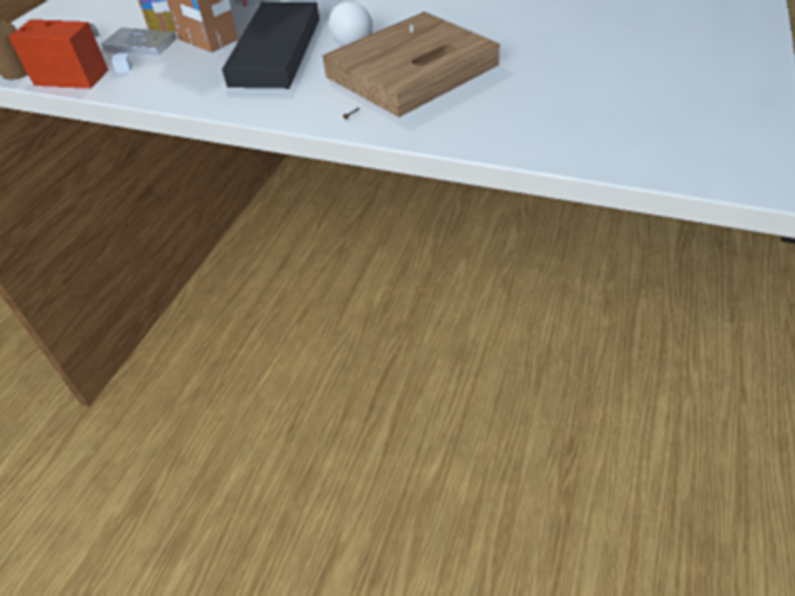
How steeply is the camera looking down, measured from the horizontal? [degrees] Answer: 46 deg.
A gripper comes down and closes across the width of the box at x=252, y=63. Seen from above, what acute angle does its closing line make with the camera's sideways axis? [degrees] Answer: 11 deg.
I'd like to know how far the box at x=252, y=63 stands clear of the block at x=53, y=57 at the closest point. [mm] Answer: 161mm.
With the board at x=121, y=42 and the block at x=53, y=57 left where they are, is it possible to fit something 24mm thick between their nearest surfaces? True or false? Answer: True.
